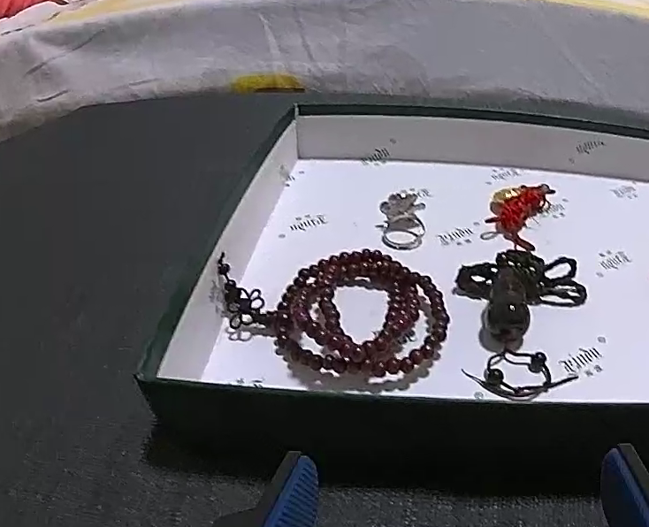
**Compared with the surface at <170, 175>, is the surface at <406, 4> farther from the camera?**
yes

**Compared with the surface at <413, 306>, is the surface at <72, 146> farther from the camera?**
yes

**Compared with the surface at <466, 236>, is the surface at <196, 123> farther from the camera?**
yes

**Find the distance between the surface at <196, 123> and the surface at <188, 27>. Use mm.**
174 mm

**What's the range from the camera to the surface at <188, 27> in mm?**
534 mm

